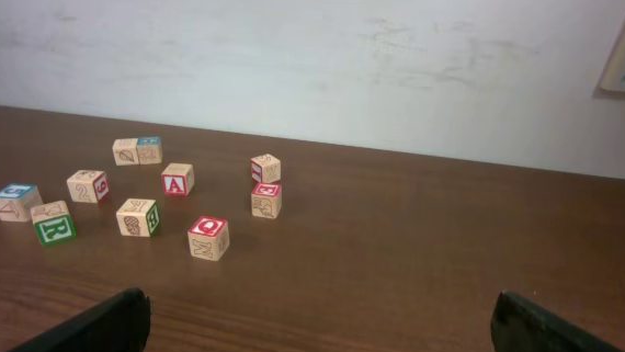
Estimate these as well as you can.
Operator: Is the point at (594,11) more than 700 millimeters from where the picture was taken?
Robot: Nope
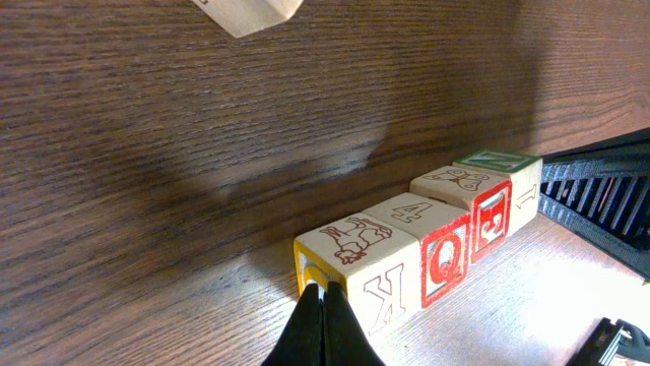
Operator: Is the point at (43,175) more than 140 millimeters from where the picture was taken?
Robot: Nope
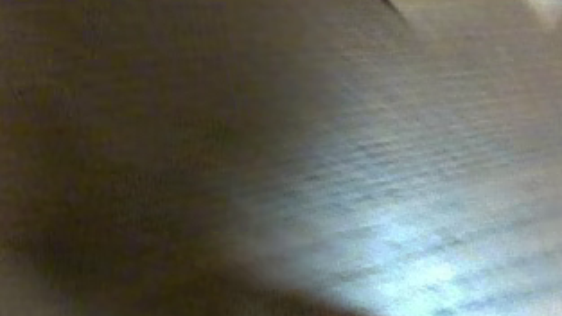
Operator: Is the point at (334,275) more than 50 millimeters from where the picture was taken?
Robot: Yep
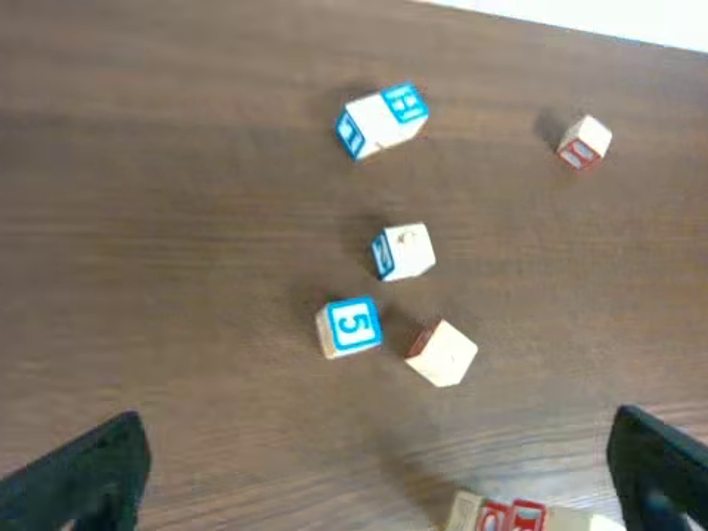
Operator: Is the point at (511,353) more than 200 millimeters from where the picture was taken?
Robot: Yep
